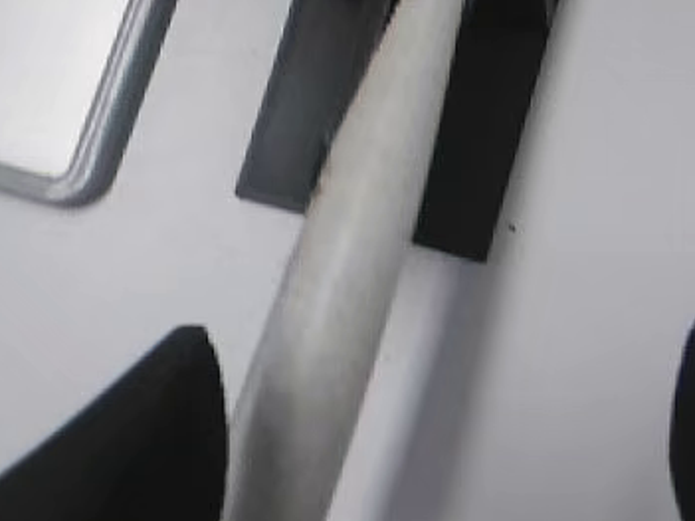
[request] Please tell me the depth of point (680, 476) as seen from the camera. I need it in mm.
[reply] approximately 118 mm
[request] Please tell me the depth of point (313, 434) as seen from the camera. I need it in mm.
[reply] approximately 152 mm
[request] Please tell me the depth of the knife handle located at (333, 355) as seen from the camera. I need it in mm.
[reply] approximately 152 mm
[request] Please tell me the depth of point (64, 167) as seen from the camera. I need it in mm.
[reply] approximately 294 mm
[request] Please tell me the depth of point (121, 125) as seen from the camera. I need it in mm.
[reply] approximately 296 mm
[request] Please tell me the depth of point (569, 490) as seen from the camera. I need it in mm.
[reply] approximately 299 mm
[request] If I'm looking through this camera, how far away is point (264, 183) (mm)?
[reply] approximately 295 mm
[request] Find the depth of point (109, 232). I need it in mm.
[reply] approximately 300 mm
